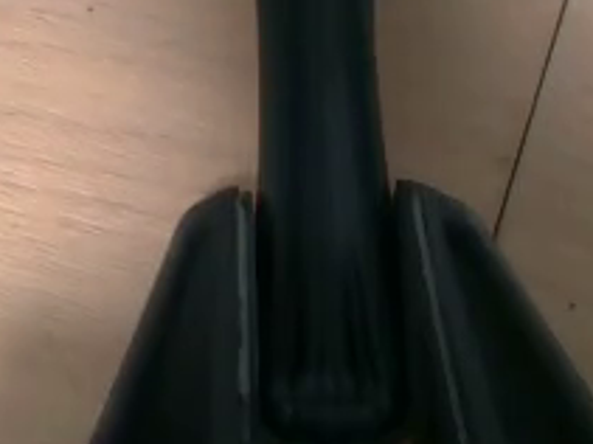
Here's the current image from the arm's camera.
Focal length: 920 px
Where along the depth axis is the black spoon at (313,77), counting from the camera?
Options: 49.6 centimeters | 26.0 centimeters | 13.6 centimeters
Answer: 13.6 centimeters
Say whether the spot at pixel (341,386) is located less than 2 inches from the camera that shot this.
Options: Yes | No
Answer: No
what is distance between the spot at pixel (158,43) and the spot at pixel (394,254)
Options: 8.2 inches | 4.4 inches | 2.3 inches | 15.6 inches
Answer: 2.3 inches
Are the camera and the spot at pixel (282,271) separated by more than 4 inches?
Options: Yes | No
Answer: Yes
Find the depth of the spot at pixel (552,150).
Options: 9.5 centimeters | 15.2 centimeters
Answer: 15.2 centimeters
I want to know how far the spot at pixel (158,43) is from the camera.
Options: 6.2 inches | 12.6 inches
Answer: 6.2 inches
